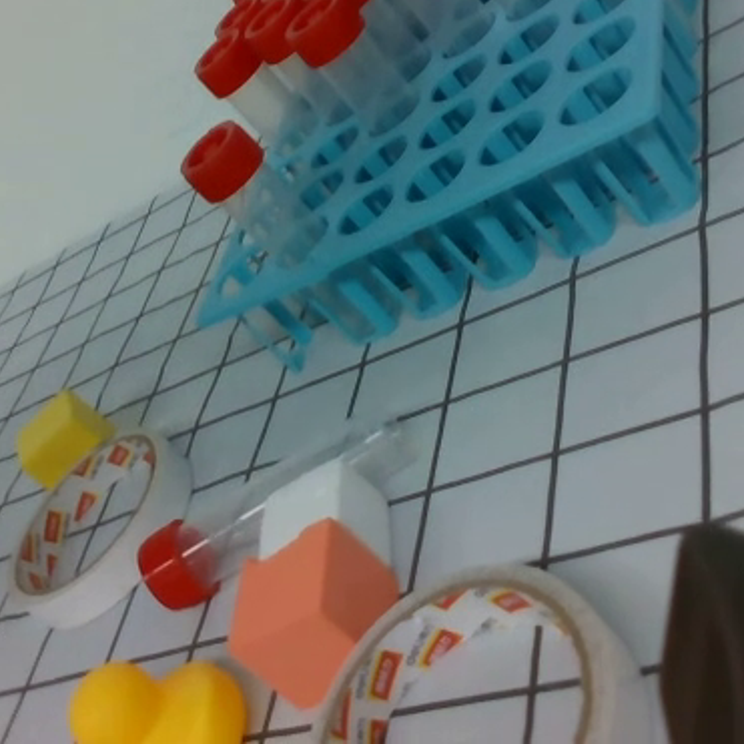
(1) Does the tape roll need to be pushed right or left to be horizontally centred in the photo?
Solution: right
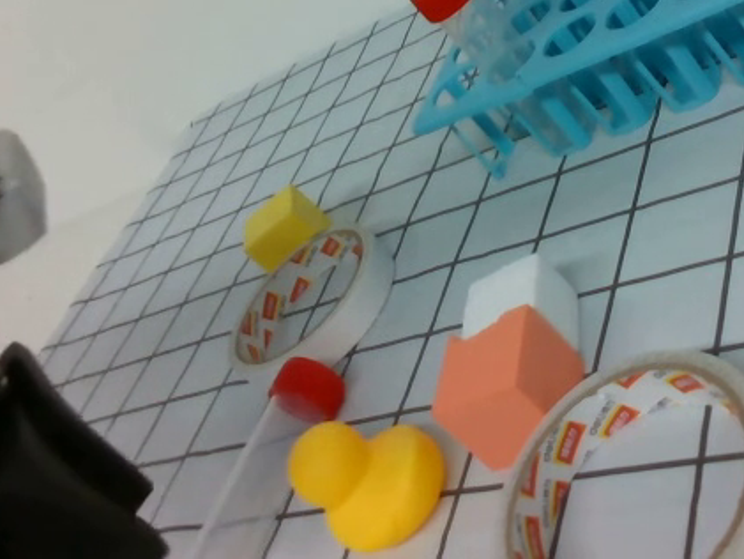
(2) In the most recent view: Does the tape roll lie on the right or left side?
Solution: right
